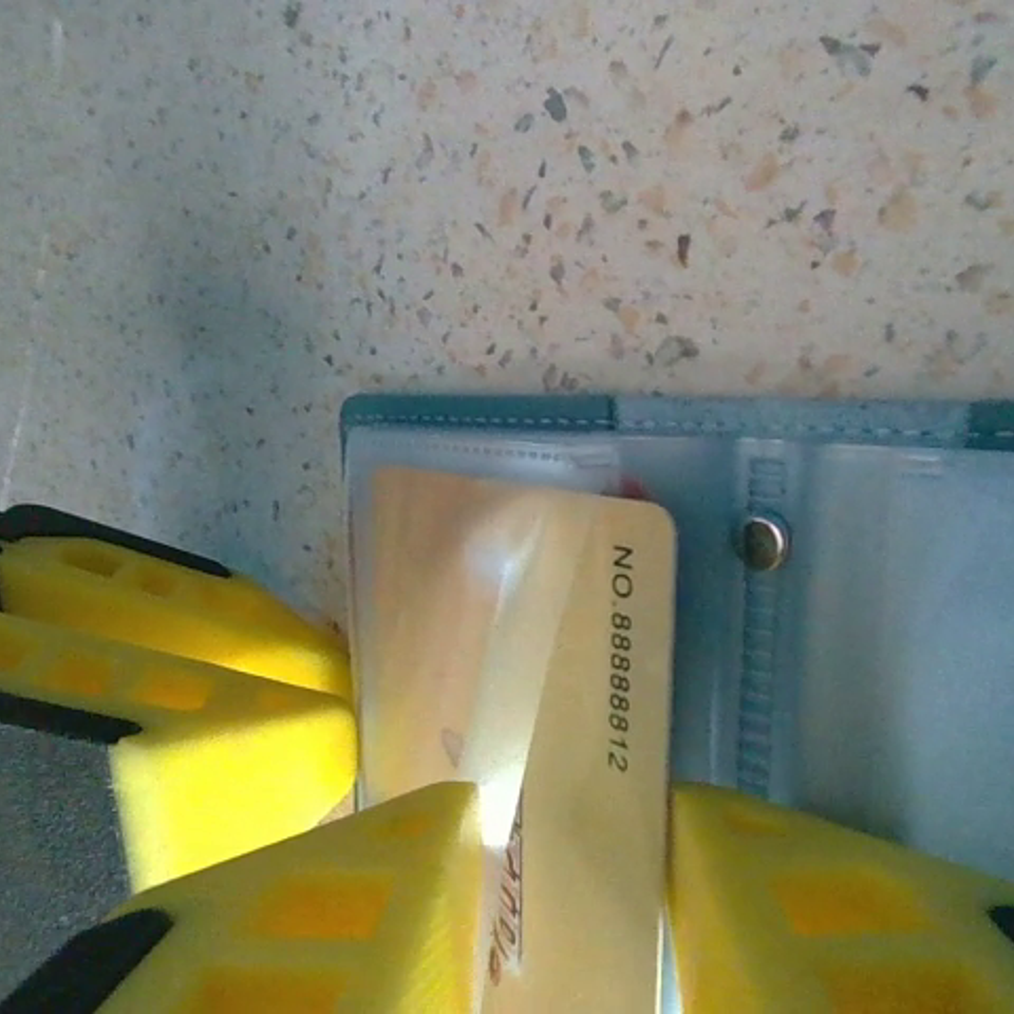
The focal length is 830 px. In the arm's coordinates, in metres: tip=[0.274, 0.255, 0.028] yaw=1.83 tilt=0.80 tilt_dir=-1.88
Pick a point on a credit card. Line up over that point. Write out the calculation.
Credit card: at (601, 700)
Going straight down, the gripper lands at: (593, 812)
Error right in the picture ≈ 0.002 m
Error up in the picture ≈ 0.014 m
Picture right, in the arm's axes = (cos(yaw), sin(yaw)) = (cos(1.83), sin(1.83)) = (-0.256, 0.967)
Picture up, in the arm's axes = (-sin(yaw), cos(yaw)) = (-0.967, -0.256)
Move = error right · picture right + error up · picture up = 0.002 · (-0.256, 0.967) + 0.014 · (-0.967, -0.256) = (-0.014, -0.002) m
New position = tip + move = (0.274, 0.255) + (-0.014, -0.002) = (0.260, 0.253) m
Length of the move = √((-0.014)² + (-0.002)²) = 0.014 m
Lined up before the move (within 0.02 m)? 0.014 < 0.02, so yes
